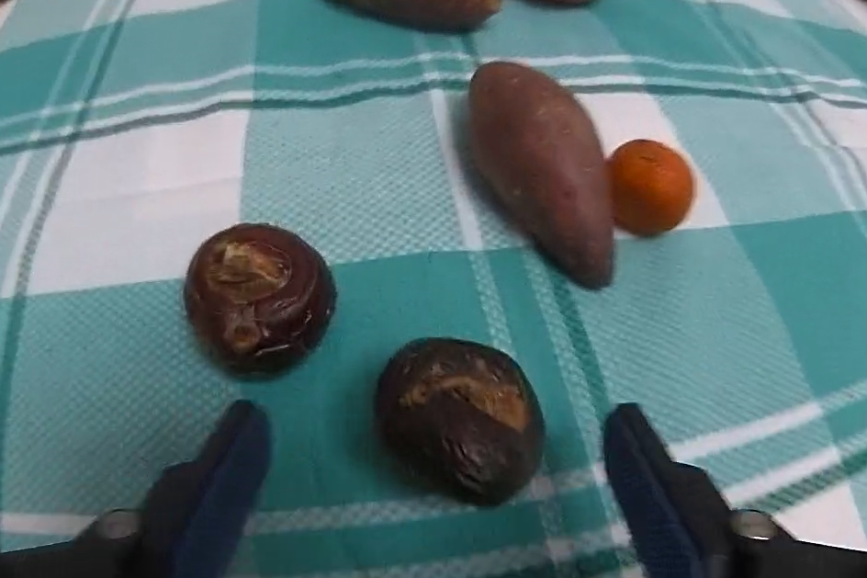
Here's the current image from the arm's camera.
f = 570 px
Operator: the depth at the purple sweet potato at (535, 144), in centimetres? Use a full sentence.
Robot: Seen from the camera, the purple sweet potato at (535, 144) lies at a depth of 16.3 cm.
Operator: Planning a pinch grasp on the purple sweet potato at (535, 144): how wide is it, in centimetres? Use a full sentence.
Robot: The real width of the purple sweet potato at (535, 144) is roughly 3.6 cm.
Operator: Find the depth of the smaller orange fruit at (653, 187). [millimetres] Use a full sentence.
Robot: In camera coordinates, the smaller orange fruit at (653, 187) has a depth of 164 mm.
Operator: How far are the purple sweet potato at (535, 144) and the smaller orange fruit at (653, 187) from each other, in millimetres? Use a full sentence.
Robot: The vector from the purple sweet potato at (535, 144) to the smaller orange fruit at (653, 187) has a length of 39 mm.
